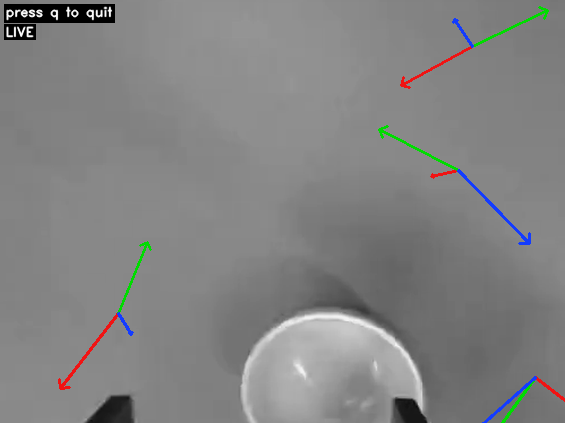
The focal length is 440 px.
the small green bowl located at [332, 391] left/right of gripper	right
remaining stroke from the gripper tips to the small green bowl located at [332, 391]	186 mm
